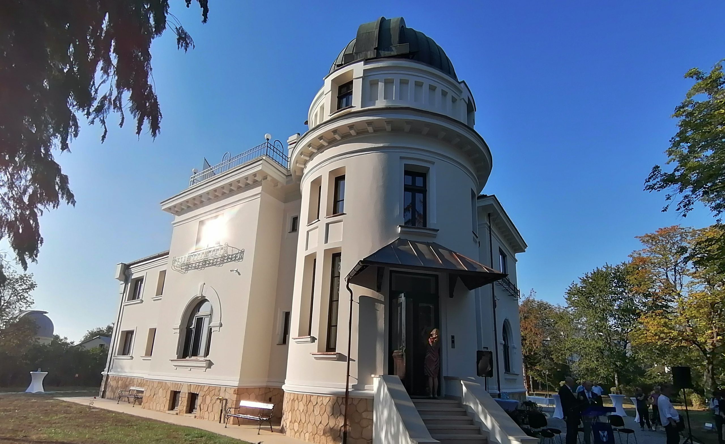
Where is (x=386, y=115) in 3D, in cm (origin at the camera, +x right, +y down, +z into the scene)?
(70, -311, 1211)

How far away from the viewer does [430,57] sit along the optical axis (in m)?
14.2

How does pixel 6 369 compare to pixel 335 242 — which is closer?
pixel 335 242

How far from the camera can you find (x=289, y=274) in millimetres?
16078

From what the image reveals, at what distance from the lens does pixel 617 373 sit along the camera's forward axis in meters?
34.1

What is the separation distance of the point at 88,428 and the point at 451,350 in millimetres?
10316

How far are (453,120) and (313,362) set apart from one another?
806 cm

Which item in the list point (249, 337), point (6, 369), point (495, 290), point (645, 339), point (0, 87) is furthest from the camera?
point (6, 369)

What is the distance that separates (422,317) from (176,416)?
10743 millimetres

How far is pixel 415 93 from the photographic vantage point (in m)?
13.2

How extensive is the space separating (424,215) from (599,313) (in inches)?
1220

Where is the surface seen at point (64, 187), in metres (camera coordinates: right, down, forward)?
(-4.75, -0.56, 6.62)

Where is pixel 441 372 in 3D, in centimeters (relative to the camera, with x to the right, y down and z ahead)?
(205, 392, 1082)

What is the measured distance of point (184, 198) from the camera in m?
19.3

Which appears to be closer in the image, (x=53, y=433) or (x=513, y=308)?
(x=53, y=433)

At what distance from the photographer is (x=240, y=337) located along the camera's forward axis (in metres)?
15.0

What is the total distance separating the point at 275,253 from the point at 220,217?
3.39 meters

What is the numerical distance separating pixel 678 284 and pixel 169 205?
31.6 meters

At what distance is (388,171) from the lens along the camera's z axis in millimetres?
12086

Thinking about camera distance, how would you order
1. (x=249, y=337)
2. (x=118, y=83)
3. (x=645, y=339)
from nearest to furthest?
(x=118, y=83)
(x=249, y=337)
(x=645, y=339)

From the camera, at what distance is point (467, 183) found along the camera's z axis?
1324cm

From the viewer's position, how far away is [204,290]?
17.1 metres

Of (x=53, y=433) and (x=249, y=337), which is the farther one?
(x=249, y=337)
